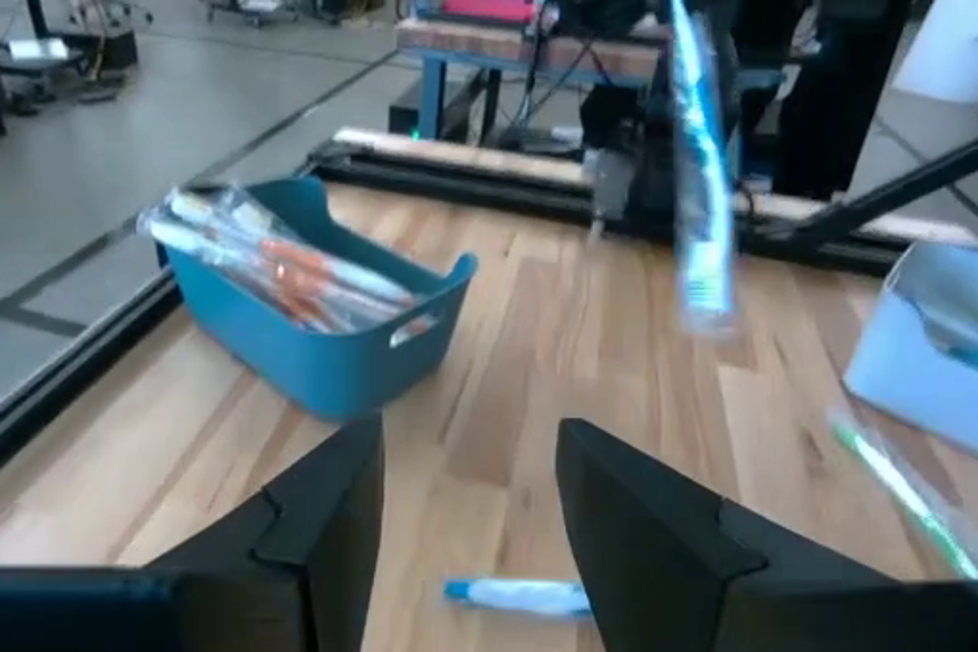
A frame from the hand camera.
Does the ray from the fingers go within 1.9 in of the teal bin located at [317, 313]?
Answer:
No
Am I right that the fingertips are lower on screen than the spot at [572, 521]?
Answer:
No
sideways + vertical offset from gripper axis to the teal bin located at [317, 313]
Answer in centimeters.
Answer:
Left: 7.6 cm, down: 6.3 cm
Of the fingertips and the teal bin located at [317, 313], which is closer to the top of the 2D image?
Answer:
The teal bin located at [317, 313]
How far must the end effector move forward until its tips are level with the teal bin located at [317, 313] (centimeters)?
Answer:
About 29.3 cm
